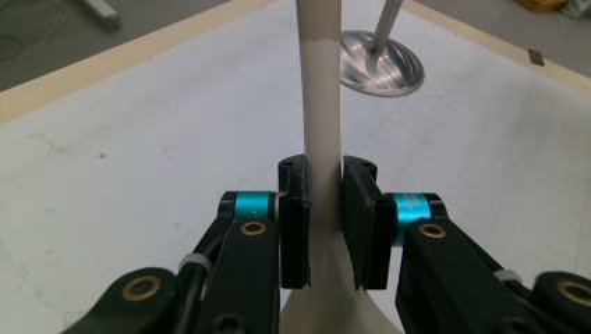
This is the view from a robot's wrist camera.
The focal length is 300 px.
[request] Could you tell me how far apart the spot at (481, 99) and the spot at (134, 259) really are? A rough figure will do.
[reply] 437 mm
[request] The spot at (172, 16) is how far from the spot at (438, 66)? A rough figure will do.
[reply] 1564 mm
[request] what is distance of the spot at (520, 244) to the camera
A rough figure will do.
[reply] 274 mm
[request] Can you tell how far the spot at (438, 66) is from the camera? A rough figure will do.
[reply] 434 mm
